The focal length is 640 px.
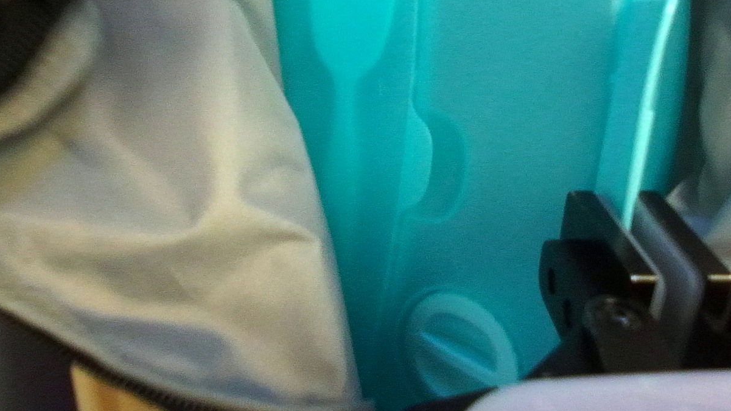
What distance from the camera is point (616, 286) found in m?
0.124

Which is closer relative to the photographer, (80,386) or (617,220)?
(617,220)

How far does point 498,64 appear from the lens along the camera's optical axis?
176 mm

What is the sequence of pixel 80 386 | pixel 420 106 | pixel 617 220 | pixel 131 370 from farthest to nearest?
pixel 80 386, pixel 420 106, pixel 131 370, pixel 617 220

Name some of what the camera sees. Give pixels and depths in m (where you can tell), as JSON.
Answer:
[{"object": "side clip", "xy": [640, 103]}, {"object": "teal plastic lunch box", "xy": [524, 25], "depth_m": 0.172}]

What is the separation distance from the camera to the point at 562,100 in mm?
170

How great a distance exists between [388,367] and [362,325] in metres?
0.015

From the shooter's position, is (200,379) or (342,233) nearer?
(200,379)

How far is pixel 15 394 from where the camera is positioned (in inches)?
21.37

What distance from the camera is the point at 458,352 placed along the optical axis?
0.182 m

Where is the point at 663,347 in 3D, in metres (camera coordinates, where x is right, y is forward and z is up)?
(0.050, 0.107, -0.024)

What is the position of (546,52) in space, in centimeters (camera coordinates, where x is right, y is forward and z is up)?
(4.8, 17.0, 4.1)

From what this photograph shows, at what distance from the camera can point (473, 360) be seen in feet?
0.590

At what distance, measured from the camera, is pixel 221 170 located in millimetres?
159

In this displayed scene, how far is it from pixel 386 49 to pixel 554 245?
0.078m

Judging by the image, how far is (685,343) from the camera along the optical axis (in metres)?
0.125

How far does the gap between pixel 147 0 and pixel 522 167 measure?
0.109m

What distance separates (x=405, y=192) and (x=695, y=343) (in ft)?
0.300
